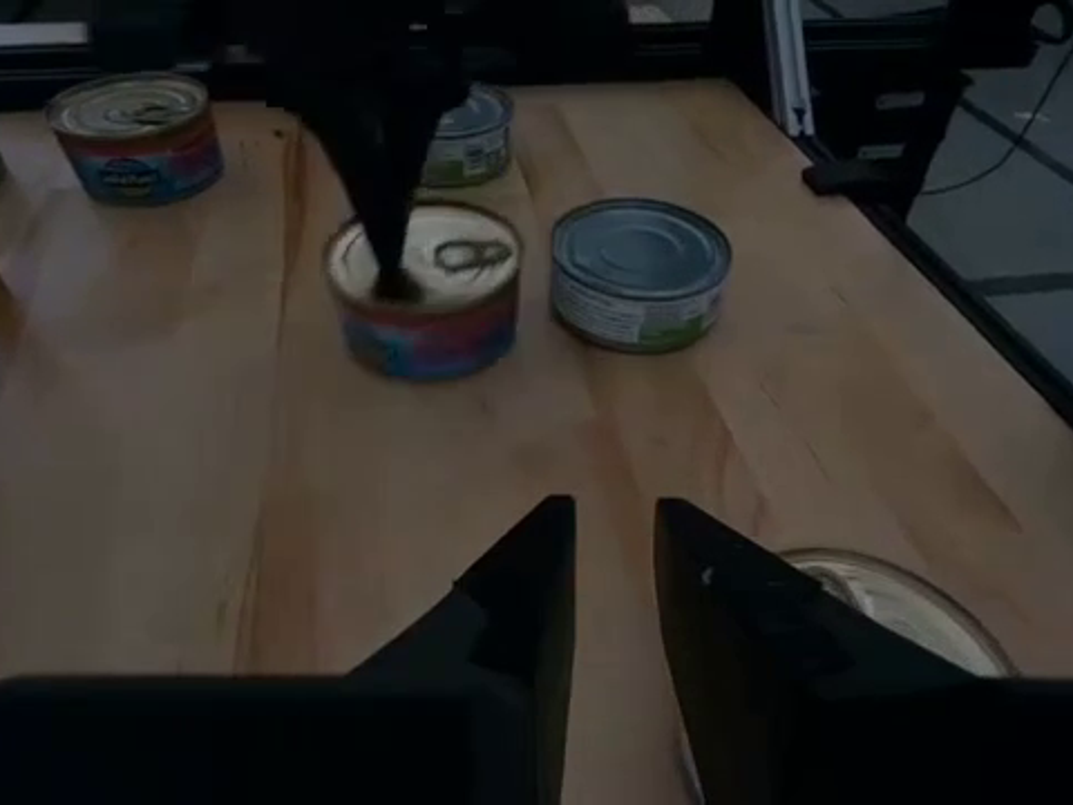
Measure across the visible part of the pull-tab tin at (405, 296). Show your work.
Actual size ≈ 7.7 cm
Opposite edges: (338, 310), (520, 274)
Size in the image = √((520 − 338)² + (310 − 274)²) = 186 px
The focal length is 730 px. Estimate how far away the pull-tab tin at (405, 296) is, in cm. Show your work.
Depth = focal length × actual size ÷ size in the image = 730 × 7.7 ÷ 186 = 30.2 cm
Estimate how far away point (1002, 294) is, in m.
1.771
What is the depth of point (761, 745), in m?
0.067
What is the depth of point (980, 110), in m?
2.527
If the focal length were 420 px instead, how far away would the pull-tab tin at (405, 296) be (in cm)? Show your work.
Depth = focal length × actual size ÷ size in the image = 420 × 7.7 ÷ 186 = 17.4 cm
